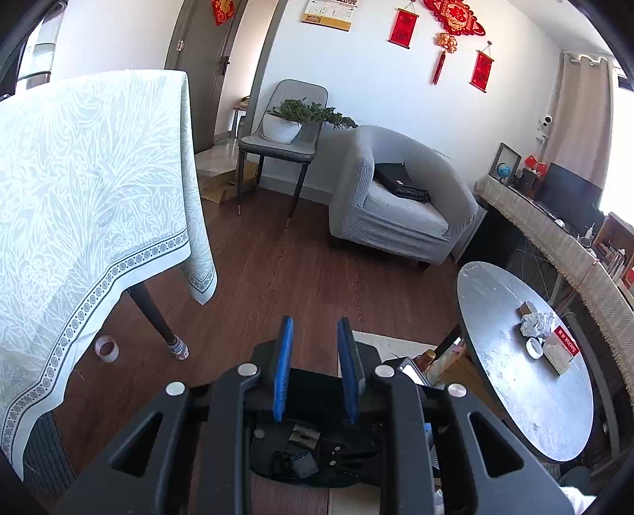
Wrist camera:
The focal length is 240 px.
The camera sees the grey armchair at pixel (400,198) at a depth of 117 cm.
The camera sees the spot at (341,113) at a depth of 122 cm.
The camera sees the spot at (279,223) at a depth of 136 cm.
